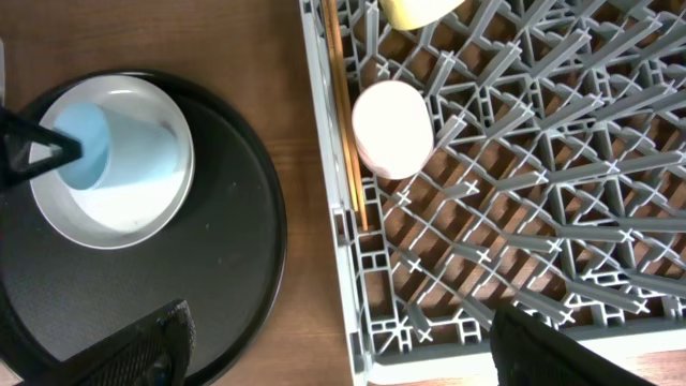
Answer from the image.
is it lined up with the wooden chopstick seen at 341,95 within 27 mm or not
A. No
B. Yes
B

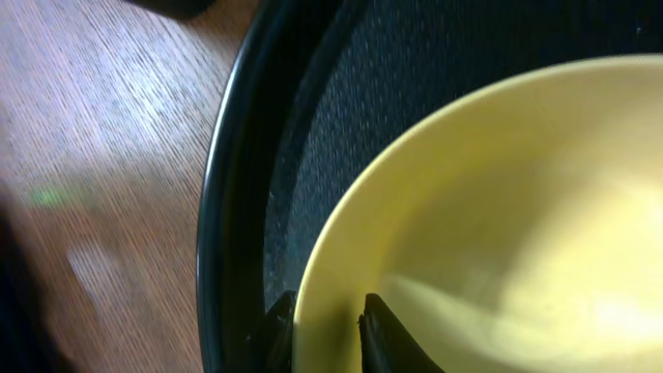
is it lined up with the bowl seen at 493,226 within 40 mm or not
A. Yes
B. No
B

